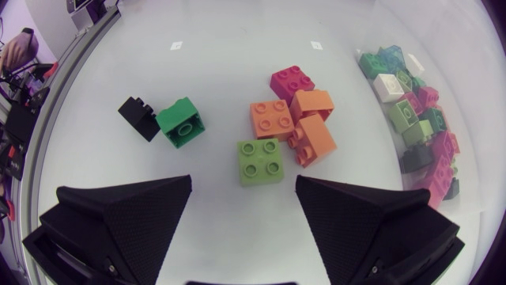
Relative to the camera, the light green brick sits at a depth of 12.9 cm.
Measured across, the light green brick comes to 3.1 cm.
